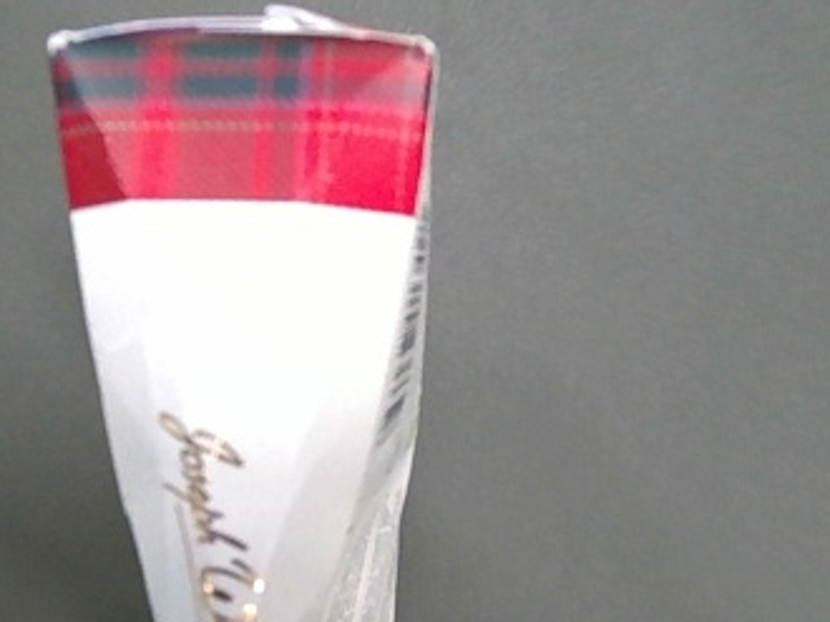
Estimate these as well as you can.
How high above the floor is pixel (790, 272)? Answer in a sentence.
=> It's 0 millimetres up.
